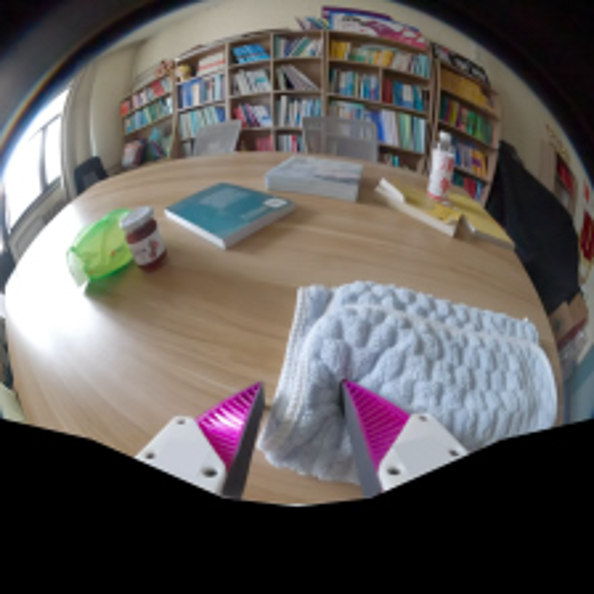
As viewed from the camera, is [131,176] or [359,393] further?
[131,176]

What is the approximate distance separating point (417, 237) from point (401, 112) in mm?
1596

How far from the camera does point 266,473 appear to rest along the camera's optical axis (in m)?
0.142

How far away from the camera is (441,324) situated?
20.9cm

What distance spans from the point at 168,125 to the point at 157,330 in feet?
8.574

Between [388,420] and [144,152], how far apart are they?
303.5 cm

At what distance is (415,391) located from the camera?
0.156 metres

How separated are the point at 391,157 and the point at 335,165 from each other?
136.3 centimetres

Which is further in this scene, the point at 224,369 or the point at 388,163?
the point at 388,163

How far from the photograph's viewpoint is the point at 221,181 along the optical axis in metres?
0.585

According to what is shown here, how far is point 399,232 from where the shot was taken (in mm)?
389

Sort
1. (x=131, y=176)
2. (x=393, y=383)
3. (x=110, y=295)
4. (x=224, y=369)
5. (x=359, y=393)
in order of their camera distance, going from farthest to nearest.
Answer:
(x=131, y=176), (x=110, y=295), (x=224, y=369), (x=393, y=383), (x=359, y=393)

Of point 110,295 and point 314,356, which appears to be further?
point 110,295

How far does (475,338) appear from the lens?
18.9 centimetres

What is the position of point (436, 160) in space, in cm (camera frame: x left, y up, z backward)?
(-34.6, 33.9, -42.3)

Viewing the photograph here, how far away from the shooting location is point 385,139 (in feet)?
4.464

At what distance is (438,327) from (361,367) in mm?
100

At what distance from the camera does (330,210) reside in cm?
43.5

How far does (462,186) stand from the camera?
139.4 centimetres

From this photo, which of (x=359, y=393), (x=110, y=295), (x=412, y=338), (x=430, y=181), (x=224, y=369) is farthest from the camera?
(x=430, y=181)

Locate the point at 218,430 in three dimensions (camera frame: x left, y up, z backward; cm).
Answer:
(3.7, -6.4, -9.2)

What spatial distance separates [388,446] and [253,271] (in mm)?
265

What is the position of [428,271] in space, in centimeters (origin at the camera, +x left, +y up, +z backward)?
(-20.0, 3.8, -31.4)
